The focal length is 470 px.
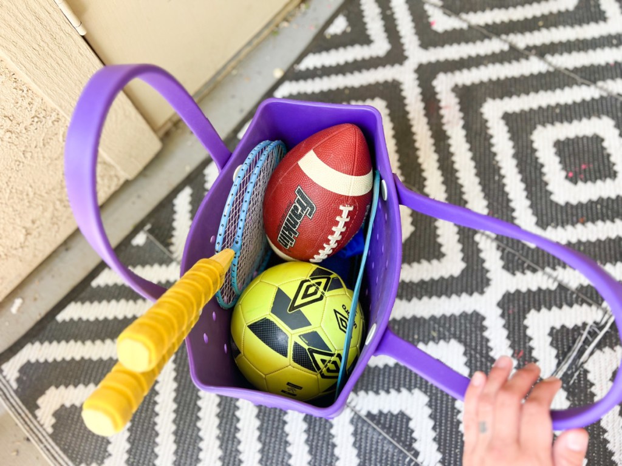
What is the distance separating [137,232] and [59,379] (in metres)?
0.35

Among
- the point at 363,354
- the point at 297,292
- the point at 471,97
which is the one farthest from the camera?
the point at 471,97

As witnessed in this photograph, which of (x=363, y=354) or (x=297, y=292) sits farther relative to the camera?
(x=297, y=292)

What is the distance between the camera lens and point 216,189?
2.32 feet

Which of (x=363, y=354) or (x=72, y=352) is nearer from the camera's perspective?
(x=363, y=354)

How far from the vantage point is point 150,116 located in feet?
3.62

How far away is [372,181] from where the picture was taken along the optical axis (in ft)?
2.54

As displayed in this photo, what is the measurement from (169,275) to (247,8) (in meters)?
0.67

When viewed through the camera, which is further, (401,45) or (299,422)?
(401,45)

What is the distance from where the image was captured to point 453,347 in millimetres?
966

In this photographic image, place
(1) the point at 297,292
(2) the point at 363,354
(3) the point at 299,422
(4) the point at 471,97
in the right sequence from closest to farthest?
1. (2) the point at 363,354
2. (1) the point at 297,292
3. (3) the point at 299,422
4. (4) the point at 471,97

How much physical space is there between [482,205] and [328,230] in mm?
486

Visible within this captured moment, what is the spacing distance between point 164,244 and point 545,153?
92 centimetres

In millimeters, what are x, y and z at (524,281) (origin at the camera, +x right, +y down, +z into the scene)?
(456, 103, 1007)

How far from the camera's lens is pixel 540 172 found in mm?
1099

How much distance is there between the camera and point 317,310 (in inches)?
29.0

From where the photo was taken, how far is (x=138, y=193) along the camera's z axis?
1.15 meters

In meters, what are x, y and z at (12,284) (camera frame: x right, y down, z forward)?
(-0.66, 0.12, 1.05)

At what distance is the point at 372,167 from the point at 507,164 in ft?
1.58

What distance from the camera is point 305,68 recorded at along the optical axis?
1237 mm

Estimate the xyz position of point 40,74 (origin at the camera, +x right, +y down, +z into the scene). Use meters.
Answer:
(-0.46, -0.27, 0.81)

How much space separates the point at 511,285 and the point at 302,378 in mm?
534

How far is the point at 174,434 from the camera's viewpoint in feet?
3.11
